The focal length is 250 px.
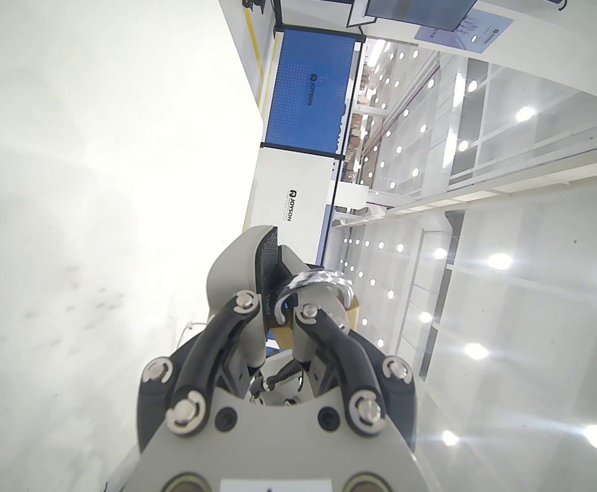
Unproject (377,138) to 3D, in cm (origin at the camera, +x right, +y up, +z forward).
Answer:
(234.7, 318.8, 737.3)

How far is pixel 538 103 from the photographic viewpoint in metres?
3.73

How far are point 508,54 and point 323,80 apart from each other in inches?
85.47

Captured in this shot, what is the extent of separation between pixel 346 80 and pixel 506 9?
5.434ft

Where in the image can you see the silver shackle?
(318, 280)

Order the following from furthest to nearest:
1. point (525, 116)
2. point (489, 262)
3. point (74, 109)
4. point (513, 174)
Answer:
point (489, 262) > point (513, 174) > point (525, 116) > point (74, 109)

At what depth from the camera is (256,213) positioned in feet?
10.61

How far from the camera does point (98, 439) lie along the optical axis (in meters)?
0.22

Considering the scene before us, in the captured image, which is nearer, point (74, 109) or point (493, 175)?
point (74, 109)

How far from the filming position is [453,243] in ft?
18.66

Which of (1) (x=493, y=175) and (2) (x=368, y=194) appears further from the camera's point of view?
(2) (x=368, y=194)

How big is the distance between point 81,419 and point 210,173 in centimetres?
32.6

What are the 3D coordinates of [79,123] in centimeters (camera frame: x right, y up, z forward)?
(-14.0, 7.9, 14.1)

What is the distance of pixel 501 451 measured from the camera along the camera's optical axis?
396.5cm

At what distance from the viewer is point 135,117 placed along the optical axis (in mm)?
189

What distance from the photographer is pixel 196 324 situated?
0.46m

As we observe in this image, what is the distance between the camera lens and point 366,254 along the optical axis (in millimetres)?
7891

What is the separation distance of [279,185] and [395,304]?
5.20 metres
